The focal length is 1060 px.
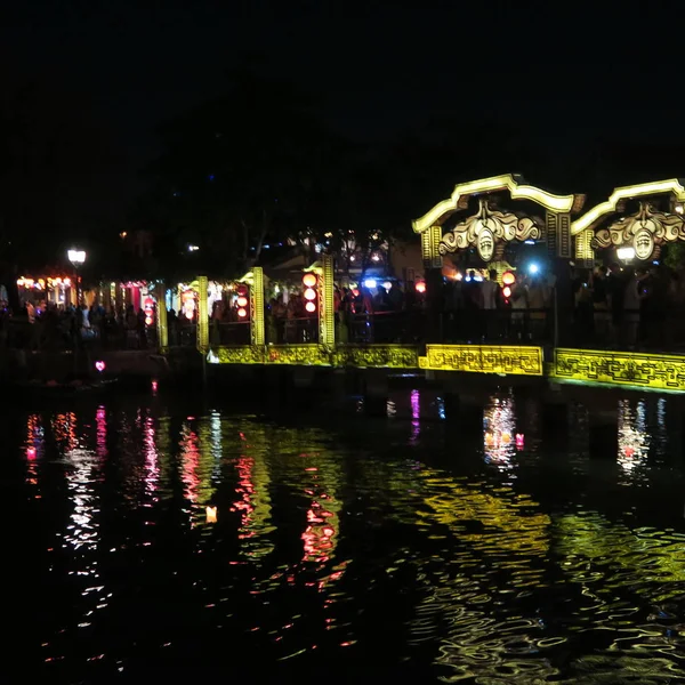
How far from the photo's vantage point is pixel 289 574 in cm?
1007

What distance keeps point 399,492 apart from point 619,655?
22.4 feet

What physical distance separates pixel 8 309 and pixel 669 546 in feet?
128

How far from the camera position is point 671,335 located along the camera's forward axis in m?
19.3

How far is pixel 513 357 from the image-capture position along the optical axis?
69.5ft

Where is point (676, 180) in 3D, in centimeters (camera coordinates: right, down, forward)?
(549, -266, 1741)

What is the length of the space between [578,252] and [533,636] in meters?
13.4

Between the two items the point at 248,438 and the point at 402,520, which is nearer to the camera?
the point at 402,520

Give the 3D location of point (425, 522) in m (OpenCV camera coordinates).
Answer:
(0.97, 2.10, 12.38)

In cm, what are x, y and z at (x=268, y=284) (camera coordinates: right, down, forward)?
(-223, -174, 3200)

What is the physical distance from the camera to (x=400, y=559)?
10.6 metres

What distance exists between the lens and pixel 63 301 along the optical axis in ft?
231

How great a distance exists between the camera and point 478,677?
7.32 metres

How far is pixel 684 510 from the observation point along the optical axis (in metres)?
12.8

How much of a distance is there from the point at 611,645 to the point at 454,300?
18.6 meters

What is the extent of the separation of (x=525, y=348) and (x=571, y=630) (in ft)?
42.4

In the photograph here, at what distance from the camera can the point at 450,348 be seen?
22953 mm

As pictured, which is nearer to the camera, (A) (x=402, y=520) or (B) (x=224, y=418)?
(A) (x=402, y=520)

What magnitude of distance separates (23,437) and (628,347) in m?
11.7

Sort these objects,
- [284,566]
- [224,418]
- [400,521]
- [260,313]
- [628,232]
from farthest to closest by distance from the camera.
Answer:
[260,313] > [224,418] > [628,232] > [400,521] > [284,566]

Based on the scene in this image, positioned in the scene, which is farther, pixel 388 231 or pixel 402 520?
pixel 388 231

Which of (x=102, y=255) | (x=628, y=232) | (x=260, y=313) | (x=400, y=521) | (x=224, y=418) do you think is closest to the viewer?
(x=400, y=521)

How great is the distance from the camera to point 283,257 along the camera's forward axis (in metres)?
44.8
